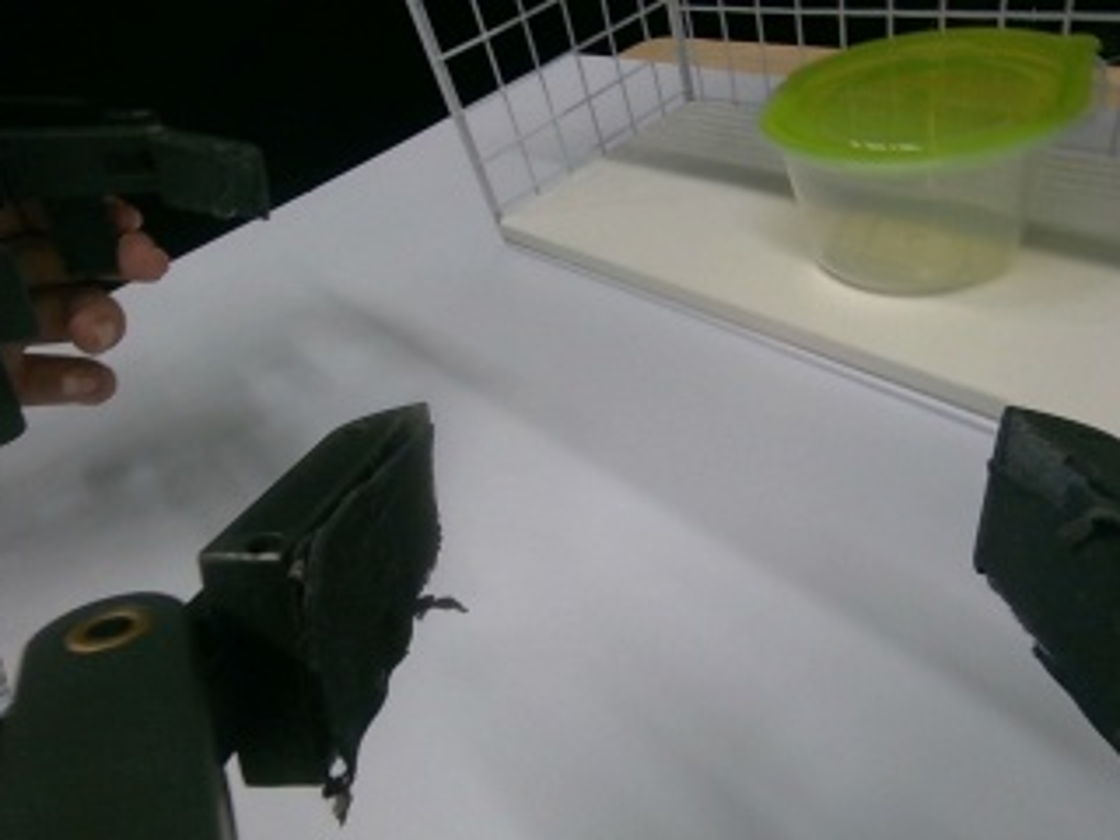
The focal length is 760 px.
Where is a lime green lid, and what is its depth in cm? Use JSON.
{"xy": [929, 96], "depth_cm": 27.8}
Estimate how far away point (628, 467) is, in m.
0.265
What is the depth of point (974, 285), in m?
0.271
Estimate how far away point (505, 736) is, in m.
0.201
